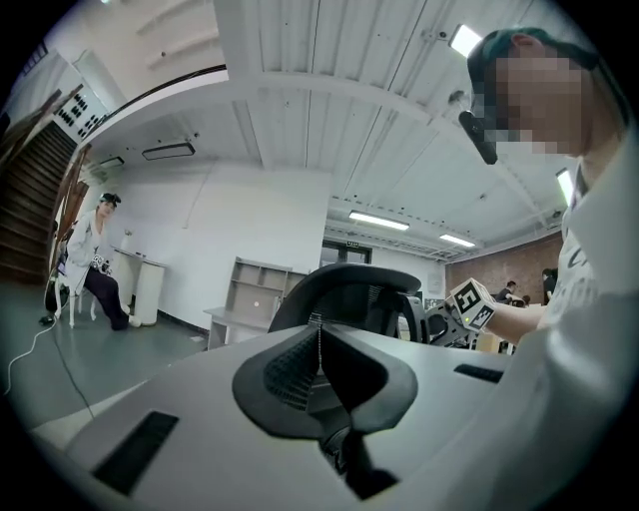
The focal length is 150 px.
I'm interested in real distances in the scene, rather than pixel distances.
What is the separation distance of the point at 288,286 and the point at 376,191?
7.002ft

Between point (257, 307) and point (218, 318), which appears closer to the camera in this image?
point (218, 318)

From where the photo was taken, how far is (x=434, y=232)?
302.3cm

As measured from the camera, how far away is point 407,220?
298.7cm

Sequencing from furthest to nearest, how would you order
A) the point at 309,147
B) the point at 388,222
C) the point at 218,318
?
the point at 388,222 > the point at 309,147 > the point at 218,318

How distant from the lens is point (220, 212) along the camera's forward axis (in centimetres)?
180.5

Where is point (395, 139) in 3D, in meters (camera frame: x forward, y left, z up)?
(1.432, -0.907, 1.354)

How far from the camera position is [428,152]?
1459mm

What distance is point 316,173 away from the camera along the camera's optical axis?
2.115 metres

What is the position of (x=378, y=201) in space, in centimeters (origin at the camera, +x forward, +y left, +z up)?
(268.8, -113.1, 98.7)

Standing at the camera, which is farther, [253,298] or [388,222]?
[388,222]

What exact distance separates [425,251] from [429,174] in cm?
338.3

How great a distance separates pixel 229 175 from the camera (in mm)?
1945

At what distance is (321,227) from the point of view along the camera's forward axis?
192.4 centimetres

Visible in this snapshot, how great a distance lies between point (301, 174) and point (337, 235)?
238.7 cm

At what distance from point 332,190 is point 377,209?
1.042m

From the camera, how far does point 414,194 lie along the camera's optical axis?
2.281 m
